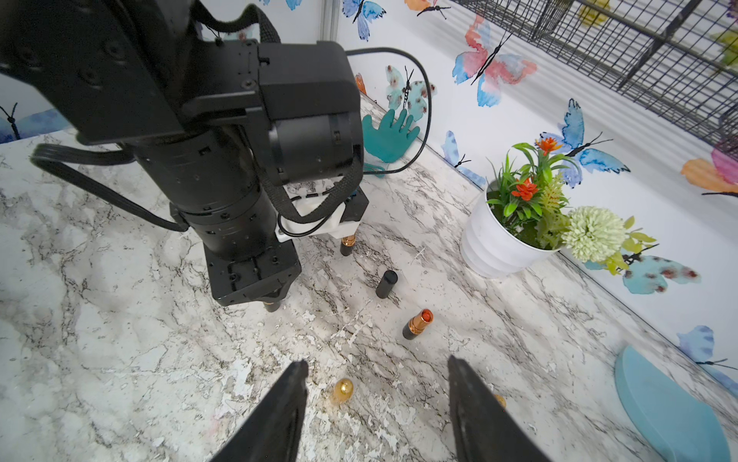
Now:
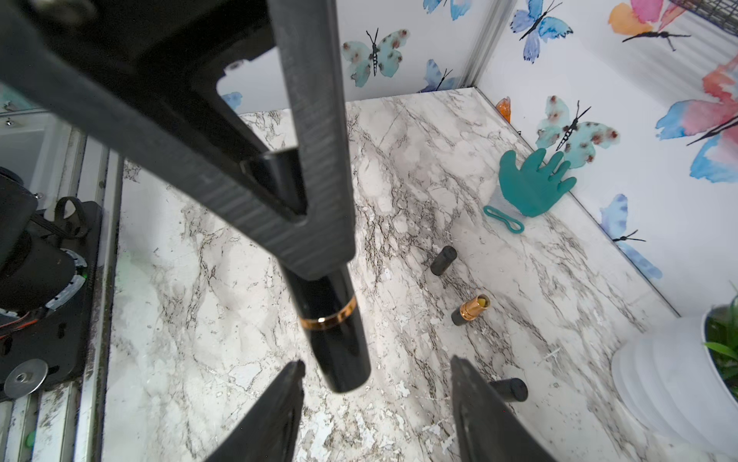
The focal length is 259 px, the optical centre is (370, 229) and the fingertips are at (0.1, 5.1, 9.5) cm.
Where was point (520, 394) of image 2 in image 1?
[392, 279]
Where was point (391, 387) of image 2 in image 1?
[298, 318]
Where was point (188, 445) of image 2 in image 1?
[99, 440]
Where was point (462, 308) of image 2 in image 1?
[345, 239]
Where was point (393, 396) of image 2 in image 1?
[302, 323]
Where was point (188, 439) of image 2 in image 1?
[97, 436]
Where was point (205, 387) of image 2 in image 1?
[104, 386]
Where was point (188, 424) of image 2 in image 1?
[94, 423]
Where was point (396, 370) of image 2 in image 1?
[300, 305]
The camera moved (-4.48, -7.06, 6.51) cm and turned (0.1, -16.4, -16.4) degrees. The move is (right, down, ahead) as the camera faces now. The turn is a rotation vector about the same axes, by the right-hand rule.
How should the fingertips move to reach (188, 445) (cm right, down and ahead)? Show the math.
In image 1: (99, 440)
Lens distortion: small
With the camera's turn undone = (99, 440) rotated by (-0.1, 16.4, 16.4) degrees = (186, 337)
Shift in y = 337 − 445 = -108 px
Pixels from centre = 337 − 229 = 108 px
Depth = (focal length × move down − pixels from centre × move ahead) / shift = (259 × (-7.06) − 108 × 6.51) / (-108) = (-1828.54 − 703.08) / (-108) = -2531.62 / (-108) = 23.4 cm
Right of the camera ≈ -16.5 cm
Down from the camera ≈ 18.2 cm
Offset = (right, down, depth) − fingertips = (-16.5, 18.2, 23.4) − (0.1, 5.1, 9.5) = (-16.6, 13.1, 13.9) cm
Between the fingers? no
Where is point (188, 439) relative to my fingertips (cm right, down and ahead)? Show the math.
In image 1: (97, 436)
Lens distortion: small
With the camera's turn undone = (97, 436) rotated by (-0.1, 16.4, 16.4) degrees = (186, 333)
Shift in y = 333 − 439 = -106 px
Pixels from centre = 333 − 229 = 104 px
Depth = (focal length × move down − pixels from centre × move ahead) / shift = (259 × (-7.06) − 104 × 6.51) / (-106) = (-1828.54 − 677.04) / (-106) = -2505.58 / (-106) = 23.6 cm
Right of the camera ≈ -16.7 cm
Down from the camera ≈ 17.9 cm
Offset = (right, down, depth) − fingertips = (-16.7, 17.9, 23.6) − (0.1, 5.1, 9.5) = (-16.8, 12.8, 14.1) cm
Between the fingers? no
